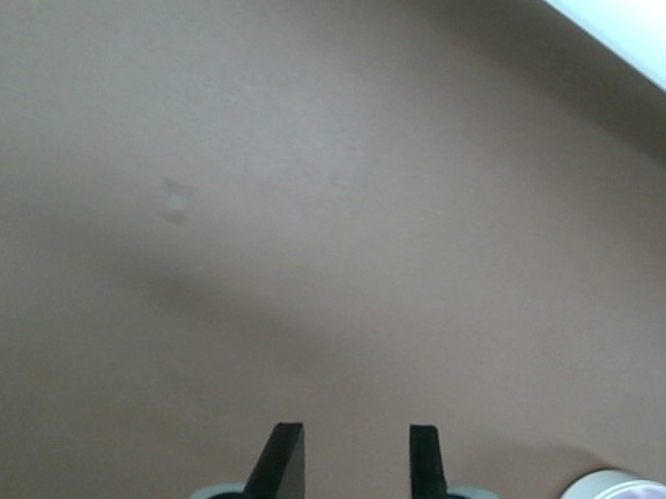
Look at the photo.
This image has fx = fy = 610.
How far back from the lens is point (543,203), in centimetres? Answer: Roughly 48.8 cm.
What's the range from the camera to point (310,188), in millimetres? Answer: The depth is 463 mm.
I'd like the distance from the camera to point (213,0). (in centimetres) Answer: It's about 44.0 cm away.
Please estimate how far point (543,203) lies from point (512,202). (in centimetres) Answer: Straight line: 2.8 cm.
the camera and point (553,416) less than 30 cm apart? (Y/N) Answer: N
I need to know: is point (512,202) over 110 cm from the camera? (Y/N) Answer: N
